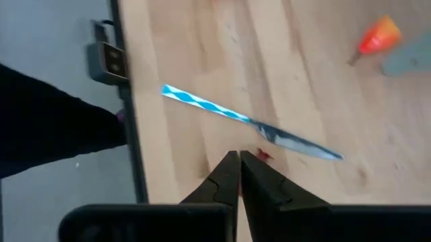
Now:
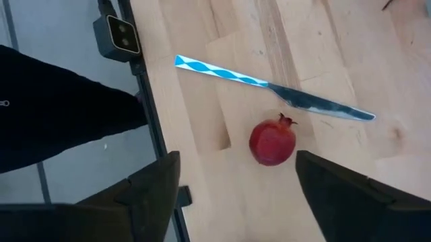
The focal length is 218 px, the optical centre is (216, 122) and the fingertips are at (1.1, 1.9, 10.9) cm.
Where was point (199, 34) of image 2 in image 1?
[187, 67]
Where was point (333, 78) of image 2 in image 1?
[308, 120]
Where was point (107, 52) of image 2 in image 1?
[97, 75]
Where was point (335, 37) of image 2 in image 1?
[310, 84]
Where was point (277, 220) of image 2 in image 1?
out of view
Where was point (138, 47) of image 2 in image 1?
[127, 72]
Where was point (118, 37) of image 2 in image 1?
[109, 62]
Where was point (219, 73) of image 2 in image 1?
[203, 105]
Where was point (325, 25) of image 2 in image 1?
[301, 71]
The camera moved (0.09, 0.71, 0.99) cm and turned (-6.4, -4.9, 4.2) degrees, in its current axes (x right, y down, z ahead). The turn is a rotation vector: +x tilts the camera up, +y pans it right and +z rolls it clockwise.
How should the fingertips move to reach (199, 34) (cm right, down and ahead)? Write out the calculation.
Same point in image 1: (187, 67)
Lens distortion: small
Without the rotation = (187, 67) rotated by (6.4, 4.9, -4.2) degrees = (200, 43)
Shift in y = 43 - 34 = 9 px, too small to triangulate
Estimated depth ≈ 26.9 cm
Right of the camera = (x - centre x) * depth / focal length = (199 - 216) * 26.9 / 218 = -2.1 cm
Down from the camera = (y - centre y) * depth / focal length = (34 - 122) * 26.9 / 218 = -10.9 cm
Offset = (right, down, depth) - fingertips = (-2.1, -10.9, 26.9) - (1.1, 1.9, 10.9) = (-3.2, -12.8, 16.0) cm
Between the fingers? no
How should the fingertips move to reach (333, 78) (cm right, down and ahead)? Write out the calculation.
Same point in image 1: (308, 120)
Lens distortion: small
Without the rotation = (308, 120) rotated by (6.4, 4.9, -4.2) degrees = (330, 87)
Shift in y = 87 - 78 = 9 px, too small to triangulate
Estimated depth ≈ 22.2 cm
Right of the camera ≈ 12.1 cm
Down from the camera ≈ -4.5 cm
Offset = (right, down, depth) - fingertips = (12.1, -4.5, 22.2) - (1.1, 1.9, 10.9) = (11.0, -6.4, 11.3) cm
Between the fingers? no
